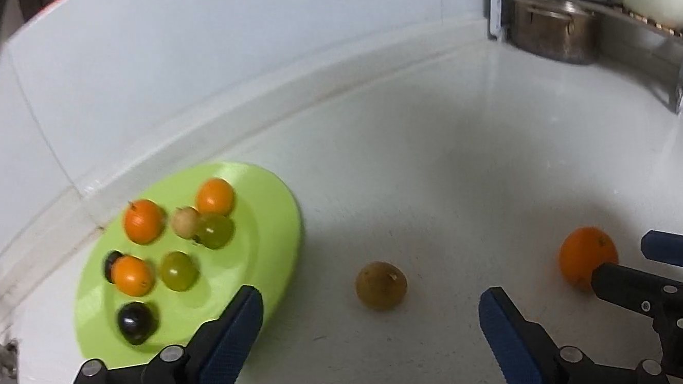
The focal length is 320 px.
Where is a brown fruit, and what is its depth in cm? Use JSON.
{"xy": [381, 286], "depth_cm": 16.7}
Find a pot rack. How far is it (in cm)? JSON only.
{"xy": [596, 11], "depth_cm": 35.7}
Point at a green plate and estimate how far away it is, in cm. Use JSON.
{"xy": [277, 217], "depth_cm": 22.2}
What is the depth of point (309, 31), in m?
0.34
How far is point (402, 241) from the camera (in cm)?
21.6
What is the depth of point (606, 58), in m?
0.49
